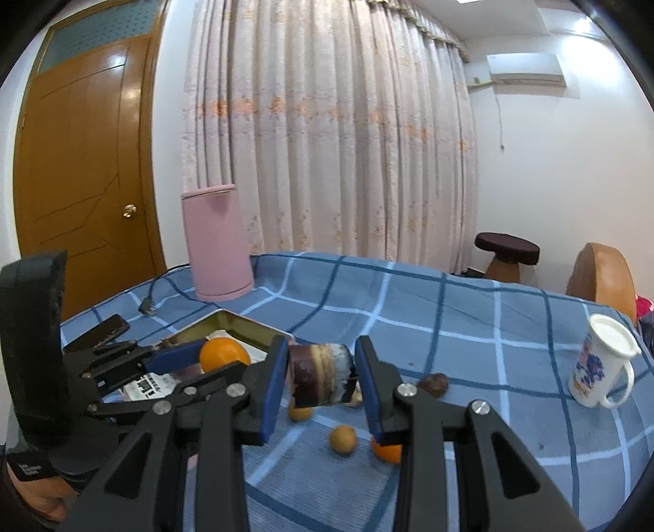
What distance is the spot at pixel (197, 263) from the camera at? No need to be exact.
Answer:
19 inches.
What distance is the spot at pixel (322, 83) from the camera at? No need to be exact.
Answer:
42 inches.
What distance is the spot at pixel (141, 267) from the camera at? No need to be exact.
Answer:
39 inches.
